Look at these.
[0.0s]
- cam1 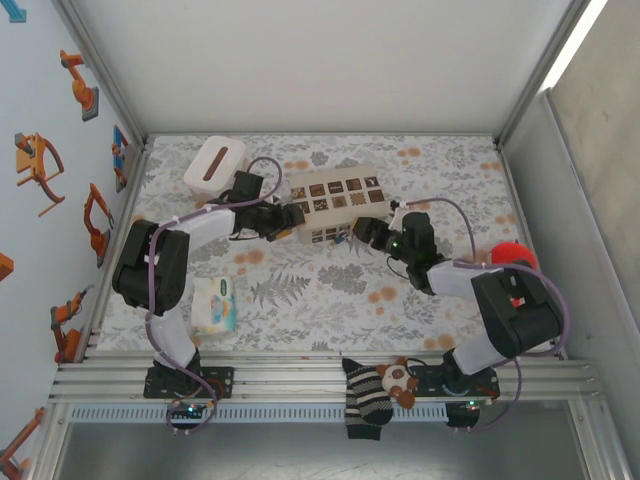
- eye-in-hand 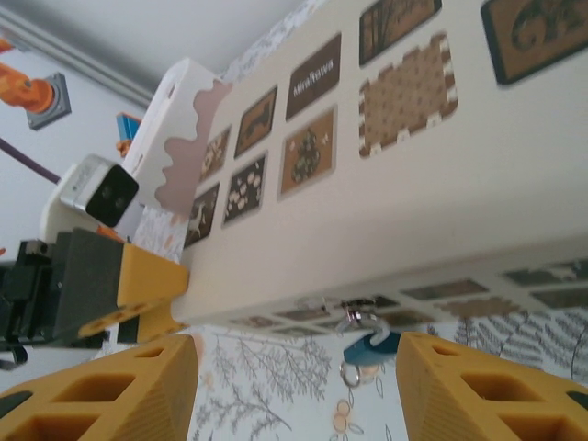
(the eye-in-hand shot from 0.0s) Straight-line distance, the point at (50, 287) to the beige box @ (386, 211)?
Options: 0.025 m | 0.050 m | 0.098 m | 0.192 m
0.192 m
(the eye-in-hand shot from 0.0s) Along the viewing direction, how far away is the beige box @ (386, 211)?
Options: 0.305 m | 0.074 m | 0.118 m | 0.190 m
0.118 m
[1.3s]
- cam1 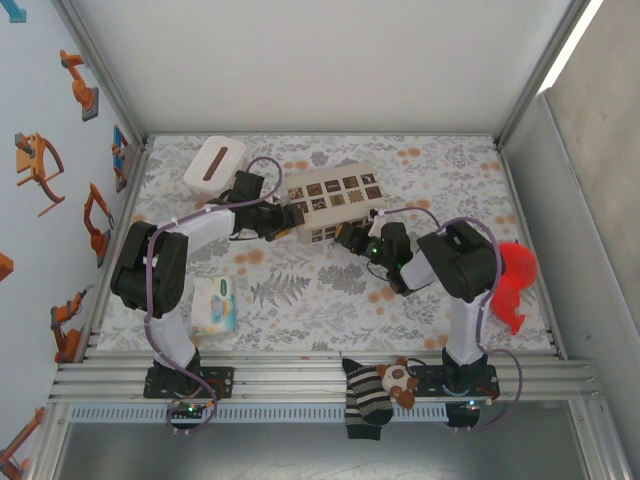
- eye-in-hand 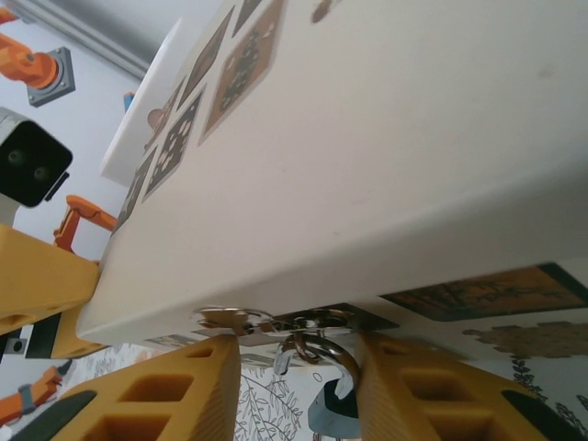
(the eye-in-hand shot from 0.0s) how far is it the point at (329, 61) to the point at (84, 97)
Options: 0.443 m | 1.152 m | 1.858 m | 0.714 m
0.714 m
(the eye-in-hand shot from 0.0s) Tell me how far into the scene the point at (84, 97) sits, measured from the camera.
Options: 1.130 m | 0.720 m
0.720 m
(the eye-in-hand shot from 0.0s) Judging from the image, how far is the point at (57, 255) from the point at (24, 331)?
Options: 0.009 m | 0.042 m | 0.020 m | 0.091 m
0.042 m
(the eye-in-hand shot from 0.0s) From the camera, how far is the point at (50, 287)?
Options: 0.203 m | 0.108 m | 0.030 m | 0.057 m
0.203 m
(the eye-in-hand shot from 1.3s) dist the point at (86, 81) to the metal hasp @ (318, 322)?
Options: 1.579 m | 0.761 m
0.761 m
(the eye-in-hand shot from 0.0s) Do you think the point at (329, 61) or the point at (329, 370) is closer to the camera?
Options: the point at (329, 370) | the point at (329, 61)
the point at (329, 61)
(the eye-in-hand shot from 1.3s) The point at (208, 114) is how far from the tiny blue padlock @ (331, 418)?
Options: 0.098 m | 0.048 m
0.098 m
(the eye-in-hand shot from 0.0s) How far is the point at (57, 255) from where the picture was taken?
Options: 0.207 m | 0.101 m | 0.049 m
0.207 m
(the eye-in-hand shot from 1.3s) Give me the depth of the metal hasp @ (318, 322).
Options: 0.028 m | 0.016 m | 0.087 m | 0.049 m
0.087 m
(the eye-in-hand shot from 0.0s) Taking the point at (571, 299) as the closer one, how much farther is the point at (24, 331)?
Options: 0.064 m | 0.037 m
0.064 m
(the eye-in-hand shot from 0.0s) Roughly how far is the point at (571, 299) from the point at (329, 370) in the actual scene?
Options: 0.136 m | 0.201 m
0.136 m
